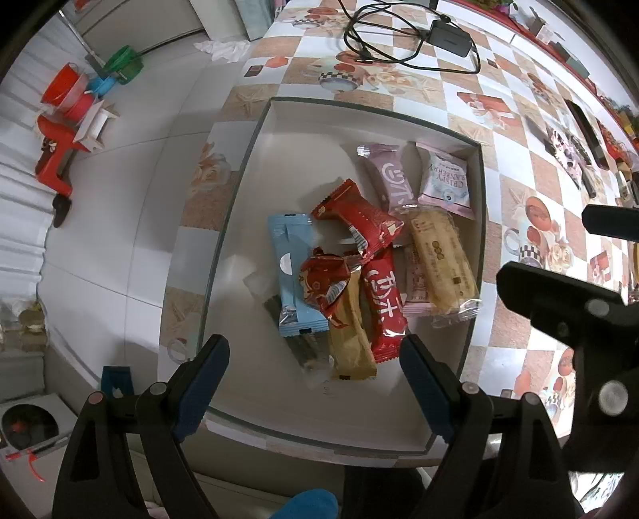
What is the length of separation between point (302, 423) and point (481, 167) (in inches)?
11.22

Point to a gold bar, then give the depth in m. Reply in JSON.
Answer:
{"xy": [352, 331], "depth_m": 0.180}

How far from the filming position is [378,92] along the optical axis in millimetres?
219

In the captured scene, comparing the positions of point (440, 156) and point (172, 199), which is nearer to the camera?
point (440, 156)

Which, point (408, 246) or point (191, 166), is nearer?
point (408, 246)

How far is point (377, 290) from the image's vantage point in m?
0.179

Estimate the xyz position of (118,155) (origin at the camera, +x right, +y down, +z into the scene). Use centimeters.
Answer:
(-107.3, -63.8, 91.1)

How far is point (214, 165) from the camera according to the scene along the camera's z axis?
0.743ft

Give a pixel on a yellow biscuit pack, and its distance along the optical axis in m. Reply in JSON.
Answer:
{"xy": [443, 259], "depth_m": 0.168}

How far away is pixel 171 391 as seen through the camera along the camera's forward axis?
67 millimetres

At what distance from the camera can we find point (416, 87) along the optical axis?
0.217 m

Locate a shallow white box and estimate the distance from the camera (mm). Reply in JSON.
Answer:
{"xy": [319, 131], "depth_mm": 217}

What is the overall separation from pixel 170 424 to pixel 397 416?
0.656ft

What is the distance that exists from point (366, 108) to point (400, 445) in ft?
1.010

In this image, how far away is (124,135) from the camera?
2.993ft

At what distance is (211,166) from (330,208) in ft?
0.460

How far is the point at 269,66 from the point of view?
23.5 cm

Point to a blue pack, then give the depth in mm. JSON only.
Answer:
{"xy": [293, 272], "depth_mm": 189}

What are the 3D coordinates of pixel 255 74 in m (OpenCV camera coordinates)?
(-0.076, -0.254, 0.235)

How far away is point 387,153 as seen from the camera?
206mm
